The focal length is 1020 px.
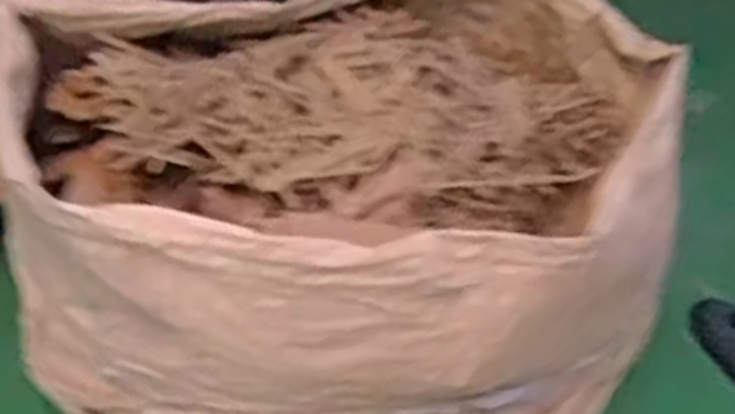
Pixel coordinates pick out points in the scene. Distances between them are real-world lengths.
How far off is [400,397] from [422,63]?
1.869ft

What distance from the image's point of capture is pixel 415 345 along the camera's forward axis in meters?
1.537

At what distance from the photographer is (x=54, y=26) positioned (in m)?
1.732

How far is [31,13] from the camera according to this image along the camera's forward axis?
1702 millimetres

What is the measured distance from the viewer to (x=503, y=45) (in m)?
2.067

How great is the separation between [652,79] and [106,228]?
3.612ft

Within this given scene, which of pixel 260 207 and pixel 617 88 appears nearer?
pixel 260 207

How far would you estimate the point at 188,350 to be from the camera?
146.5cm

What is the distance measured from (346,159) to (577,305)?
41.6 centimetres

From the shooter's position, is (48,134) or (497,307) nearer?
(497,307)

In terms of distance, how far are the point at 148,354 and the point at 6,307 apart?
2.587ft

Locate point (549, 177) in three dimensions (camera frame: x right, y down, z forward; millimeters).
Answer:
(302, -46, 1734)

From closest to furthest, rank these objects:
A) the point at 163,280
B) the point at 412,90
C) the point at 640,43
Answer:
the point at 163,280
the point at 412,90
the point at 640,43

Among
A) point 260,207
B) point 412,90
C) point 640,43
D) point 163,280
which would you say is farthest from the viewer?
point 640,43

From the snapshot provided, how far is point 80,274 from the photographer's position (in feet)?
4.745

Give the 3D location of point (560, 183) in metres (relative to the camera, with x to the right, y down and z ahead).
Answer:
(0.322, -0.036, 1.749)

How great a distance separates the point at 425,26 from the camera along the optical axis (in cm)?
211.4

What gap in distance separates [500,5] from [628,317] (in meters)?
0.690

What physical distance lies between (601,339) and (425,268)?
1.304 ft

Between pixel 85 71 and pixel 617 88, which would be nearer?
pixel 85 71

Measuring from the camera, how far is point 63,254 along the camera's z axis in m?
1.430

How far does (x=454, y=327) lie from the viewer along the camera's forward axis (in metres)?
1.530

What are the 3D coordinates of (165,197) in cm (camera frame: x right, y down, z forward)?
(-31.8, -1.4, 159.2)
